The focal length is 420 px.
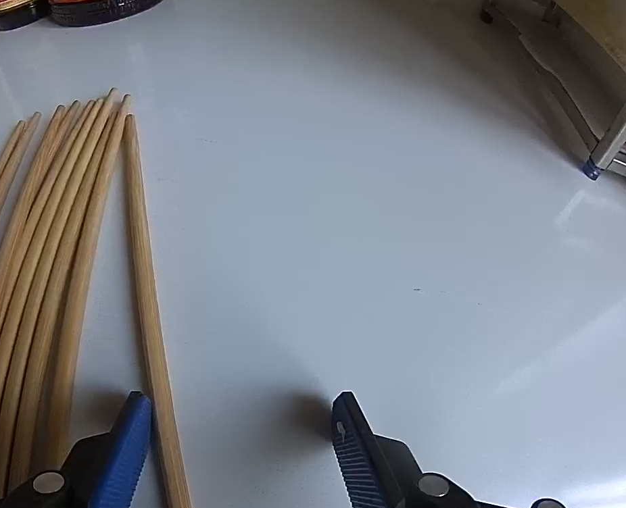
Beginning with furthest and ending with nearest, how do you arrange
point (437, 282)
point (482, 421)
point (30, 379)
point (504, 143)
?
1. point (504, 143)
2. point (437, 282)
3. point (482, 421)
4. point (30, 379)

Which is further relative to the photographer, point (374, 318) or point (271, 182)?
point (271, 182)

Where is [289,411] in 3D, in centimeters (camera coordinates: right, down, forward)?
(-0.6, 4.9, 12.2)

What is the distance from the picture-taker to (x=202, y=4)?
0.903ft

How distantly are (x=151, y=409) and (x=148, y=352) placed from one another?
1.9 centimetres

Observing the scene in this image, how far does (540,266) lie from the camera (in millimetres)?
172

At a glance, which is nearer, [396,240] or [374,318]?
[374,318]

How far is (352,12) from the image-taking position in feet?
0.950

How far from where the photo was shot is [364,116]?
0.208 m

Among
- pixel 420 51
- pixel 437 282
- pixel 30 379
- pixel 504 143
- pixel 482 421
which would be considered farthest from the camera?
pixel 420 51

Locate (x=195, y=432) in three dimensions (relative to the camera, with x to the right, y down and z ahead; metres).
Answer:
(-0.035, 0.054, 0.114)

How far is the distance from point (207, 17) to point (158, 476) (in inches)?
11.31

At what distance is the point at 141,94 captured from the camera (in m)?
0.201

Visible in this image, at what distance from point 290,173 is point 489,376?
0.376ft

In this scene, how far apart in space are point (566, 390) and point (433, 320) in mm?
67

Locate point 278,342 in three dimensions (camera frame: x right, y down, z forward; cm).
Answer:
(-1.1, 2.9, 13.4)

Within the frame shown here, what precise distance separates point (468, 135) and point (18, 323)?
0.232 meters

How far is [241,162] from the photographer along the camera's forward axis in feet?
0.582

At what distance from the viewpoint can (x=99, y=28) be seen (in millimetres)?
248

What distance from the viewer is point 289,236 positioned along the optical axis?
0.158 meters

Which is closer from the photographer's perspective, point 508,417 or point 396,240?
point 508,417

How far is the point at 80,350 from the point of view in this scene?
0.398ft

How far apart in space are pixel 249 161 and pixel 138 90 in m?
0.086
